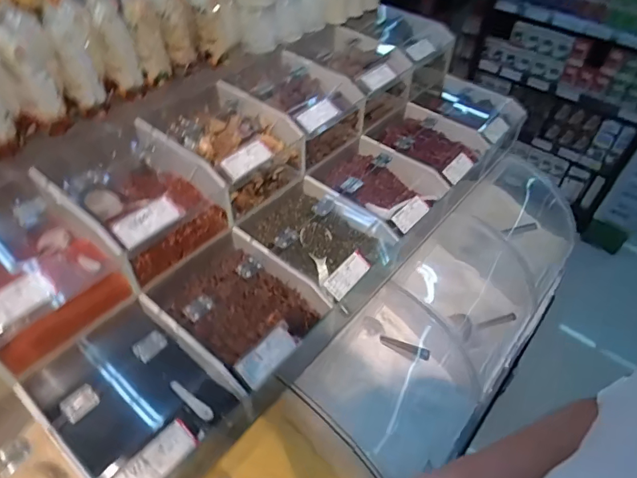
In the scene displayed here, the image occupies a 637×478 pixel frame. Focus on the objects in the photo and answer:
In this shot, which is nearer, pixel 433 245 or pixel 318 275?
pixel 318 275

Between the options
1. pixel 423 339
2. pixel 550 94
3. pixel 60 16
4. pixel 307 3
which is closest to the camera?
pixel 60 16

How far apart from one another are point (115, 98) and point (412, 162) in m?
0.616

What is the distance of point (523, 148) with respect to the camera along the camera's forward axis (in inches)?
80.41

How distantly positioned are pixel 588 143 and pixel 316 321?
5.674 ft

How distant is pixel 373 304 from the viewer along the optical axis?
0.955 meters

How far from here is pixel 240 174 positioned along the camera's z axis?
750mm

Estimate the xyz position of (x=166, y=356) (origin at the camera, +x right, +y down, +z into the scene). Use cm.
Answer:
(-23.4, 18.1, 68.5)

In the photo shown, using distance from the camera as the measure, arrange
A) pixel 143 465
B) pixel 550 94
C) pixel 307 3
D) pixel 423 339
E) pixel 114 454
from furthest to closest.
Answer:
pixel 550 94, pixel 307 3, pixel 423 339, pixel 114 454, pixel 143 465

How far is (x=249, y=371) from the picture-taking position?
0.638 meters

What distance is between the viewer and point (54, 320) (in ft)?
2.035

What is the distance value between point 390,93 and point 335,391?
2.261 ft

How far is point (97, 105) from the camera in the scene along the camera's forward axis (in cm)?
81.0

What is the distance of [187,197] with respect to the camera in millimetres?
766

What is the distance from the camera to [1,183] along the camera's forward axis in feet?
2.291

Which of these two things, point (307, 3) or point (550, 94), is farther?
point (550, 94)

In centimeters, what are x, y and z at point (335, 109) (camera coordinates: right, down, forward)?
(3.5, -26.1, 90.2)

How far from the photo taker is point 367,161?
3.271 feet

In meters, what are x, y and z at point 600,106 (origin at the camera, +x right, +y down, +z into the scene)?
(1.095, -0.512, 1.730)

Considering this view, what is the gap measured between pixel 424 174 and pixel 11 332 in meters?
0.790

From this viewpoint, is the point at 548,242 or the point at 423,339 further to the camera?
the point at 548,242

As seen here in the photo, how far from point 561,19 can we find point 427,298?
1133 mm

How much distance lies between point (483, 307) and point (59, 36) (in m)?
1.032
